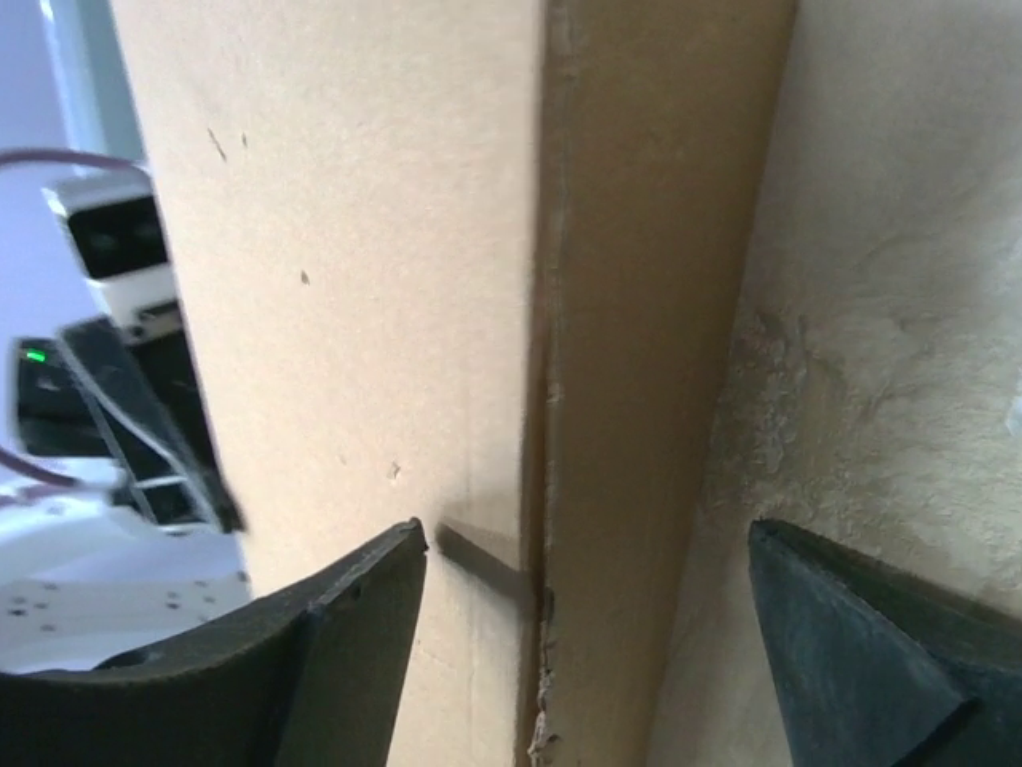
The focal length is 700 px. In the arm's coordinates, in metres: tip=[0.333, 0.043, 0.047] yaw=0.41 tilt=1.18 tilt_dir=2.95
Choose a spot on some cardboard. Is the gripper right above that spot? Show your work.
Cardboard: at (459, 174)
Spot straight below the gripper: (588, 515)
Offset right in the picture ~ 0.016 m, after correcting for the viewing angle (in raw pixels, the point is left of the landing spot)
Offset up in the picture ~ 0.068 m
Picture right, in the arm's axes = (cos(yaw), sin(yaw)) = (cos(0.41), sin(0.41)) = (0.917, 0.399)
Picture up, in the arm's axes = (-sin(yaw), cos(yaw)) = (-0.399, 0.917)
Move = offset right * picture right + offset up * picture up = 0.016 * (0.917, 0.399) + 0.068 * (-0.399, 0.917) = (-0.012, 0.069) m
Goal = tip + move = (0.333, 0.043) + (-0.012, 0.069) = (0.321, 0.112) m
Distance to move = sqrt((-0.012)**2 + 0.069**2) = 0.070 m
Lined up (within 0.02 m)? 0.070 >= 0.02, so no
